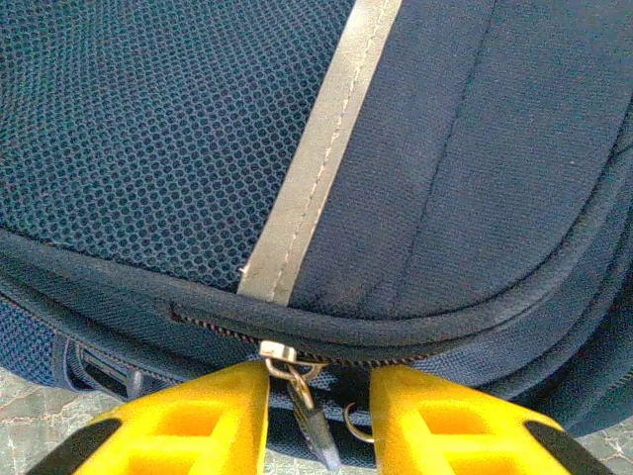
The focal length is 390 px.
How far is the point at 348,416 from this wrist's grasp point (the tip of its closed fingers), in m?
0.010

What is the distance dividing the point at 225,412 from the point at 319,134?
5.4 centimetres

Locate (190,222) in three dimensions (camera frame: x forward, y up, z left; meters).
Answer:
(0.072, 0.002, 0.024)

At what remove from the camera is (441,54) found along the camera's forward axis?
0.084 metres

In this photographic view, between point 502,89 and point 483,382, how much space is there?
7.1 cm

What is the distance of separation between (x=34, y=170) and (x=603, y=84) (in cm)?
12.3

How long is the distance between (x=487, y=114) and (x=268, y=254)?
0.188ft

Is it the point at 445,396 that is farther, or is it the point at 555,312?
the point at 555,312

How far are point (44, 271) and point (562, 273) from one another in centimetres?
10.1

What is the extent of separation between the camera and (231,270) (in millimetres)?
69

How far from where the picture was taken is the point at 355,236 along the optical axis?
7.2 cm

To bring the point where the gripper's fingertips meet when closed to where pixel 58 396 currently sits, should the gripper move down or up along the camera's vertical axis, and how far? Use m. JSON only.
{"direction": "down", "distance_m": 0.050}

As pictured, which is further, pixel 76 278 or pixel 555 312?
pixel 555 312

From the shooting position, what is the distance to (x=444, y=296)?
0.235 ft

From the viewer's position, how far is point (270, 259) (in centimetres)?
6.9

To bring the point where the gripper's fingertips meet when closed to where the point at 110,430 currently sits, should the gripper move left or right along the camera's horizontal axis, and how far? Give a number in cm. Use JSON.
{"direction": "left", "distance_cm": 3.4}

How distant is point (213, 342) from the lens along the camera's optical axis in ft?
0.282

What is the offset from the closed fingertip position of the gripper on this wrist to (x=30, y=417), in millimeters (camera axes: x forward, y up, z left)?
(112, -63, 156)

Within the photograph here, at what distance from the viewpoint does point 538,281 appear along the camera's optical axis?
0.242 ft

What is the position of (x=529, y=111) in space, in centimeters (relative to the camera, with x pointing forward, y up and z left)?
(8.5, 2.7, -4.7)

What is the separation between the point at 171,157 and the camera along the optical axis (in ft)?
0.261

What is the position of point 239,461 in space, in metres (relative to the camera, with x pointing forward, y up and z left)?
(0.063, -0.037, 0.013)

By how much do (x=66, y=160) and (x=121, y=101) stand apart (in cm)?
1.7

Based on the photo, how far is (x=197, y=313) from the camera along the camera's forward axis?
6.9 cm
